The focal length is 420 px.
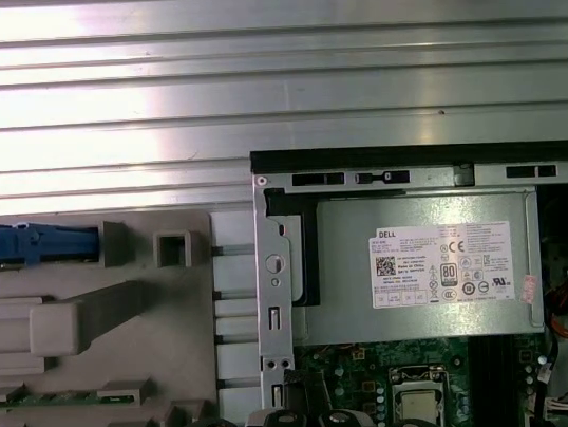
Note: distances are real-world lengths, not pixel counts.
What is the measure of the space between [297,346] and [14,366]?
27.8cm

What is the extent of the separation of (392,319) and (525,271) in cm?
7.7

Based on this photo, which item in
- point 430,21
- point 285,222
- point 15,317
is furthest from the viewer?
point 430,21

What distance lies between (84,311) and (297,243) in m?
0.13

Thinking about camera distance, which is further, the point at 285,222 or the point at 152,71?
the point at 152,71

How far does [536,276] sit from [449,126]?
0.668 ft

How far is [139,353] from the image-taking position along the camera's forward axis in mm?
363

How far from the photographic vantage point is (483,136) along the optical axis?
39.1 centimetres

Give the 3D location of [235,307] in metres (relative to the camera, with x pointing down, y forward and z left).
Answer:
(0.084, 0.374, 0.043)

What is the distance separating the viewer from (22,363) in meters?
0.35

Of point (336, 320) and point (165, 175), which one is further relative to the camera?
point (165, 175)

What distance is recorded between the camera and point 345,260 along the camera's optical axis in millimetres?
221

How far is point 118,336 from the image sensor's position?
36.3 cm

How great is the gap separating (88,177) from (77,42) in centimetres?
12.5

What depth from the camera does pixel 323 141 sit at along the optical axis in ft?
1.27

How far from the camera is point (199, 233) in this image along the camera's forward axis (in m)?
0.37

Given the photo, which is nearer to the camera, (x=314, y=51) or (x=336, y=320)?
(x=336, y=320)

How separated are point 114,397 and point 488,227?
313 mm

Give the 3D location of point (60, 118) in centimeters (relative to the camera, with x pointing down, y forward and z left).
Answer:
(-8.7, 38.0, 20.5)

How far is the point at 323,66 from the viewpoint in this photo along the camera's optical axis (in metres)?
0.39

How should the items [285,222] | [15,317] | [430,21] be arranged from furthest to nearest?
[430,21] > [15,317] > [285,222]

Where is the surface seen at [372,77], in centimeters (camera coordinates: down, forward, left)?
(-12.6, 39.1, -8.2)

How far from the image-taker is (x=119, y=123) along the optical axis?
1.252 feet
